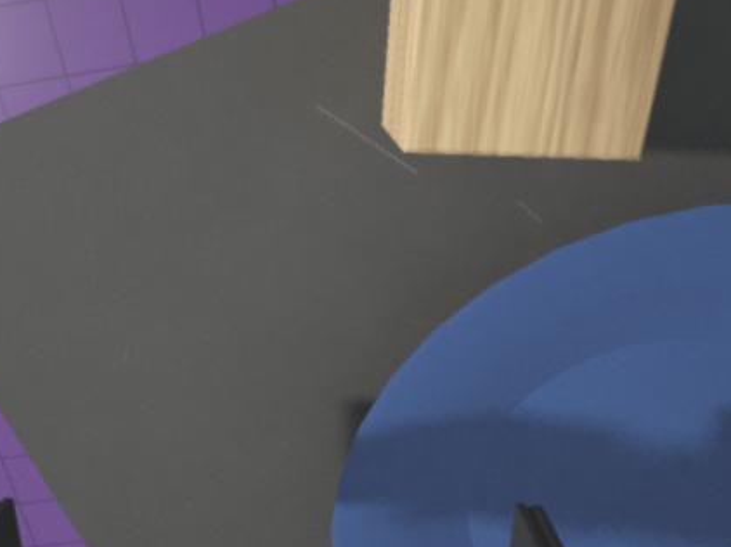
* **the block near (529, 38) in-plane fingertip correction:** Right 4.3 cm and up 8.9 cm
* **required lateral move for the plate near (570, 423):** Right
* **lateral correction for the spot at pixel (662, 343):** Right
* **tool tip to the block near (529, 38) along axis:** 1.1 cm
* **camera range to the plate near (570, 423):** 16.1 cm
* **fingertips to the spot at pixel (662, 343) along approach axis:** 5.1 cm
